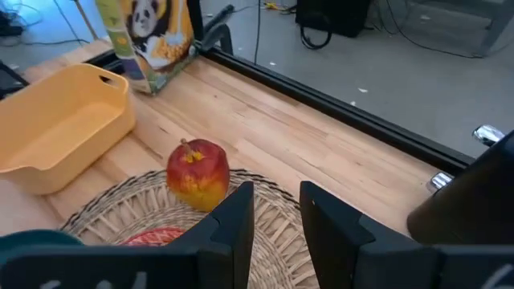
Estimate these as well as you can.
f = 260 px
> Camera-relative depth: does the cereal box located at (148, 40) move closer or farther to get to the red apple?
Closer.
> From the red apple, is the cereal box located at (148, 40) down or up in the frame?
Up.
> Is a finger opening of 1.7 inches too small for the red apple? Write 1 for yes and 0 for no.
1
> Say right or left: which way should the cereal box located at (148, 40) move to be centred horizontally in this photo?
Right.
